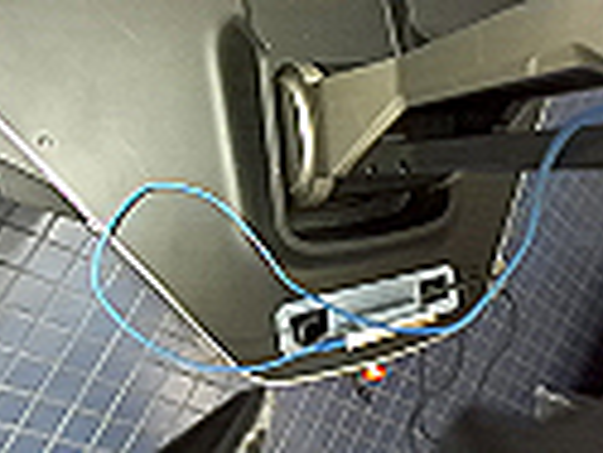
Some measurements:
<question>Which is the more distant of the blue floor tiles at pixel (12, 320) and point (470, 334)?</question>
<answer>point (470, 334)</answer>
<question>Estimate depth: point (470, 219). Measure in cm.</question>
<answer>51.1 cm</answer>
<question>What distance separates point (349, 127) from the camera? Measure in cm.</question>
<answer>33.6 cm</answer>
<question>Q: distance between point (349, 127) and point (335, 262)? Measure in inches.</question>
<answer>6.1 in</answer>
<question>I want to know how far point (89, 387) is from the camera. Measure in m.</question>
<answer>0.673 m</answer>
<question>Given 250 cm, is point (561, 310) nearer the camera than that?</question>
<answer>yes</answer>
